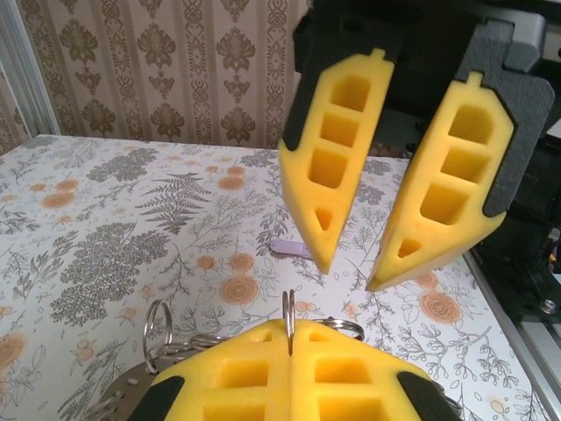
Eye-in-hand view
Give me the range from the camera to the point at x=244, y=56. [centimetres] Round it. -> 60cm
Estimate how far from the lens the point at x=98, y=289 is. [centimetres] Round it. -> 34cm
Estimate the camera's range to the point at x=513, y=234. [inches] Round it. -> 14in
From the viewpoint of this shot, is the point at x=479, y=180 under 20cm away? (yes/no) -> yes
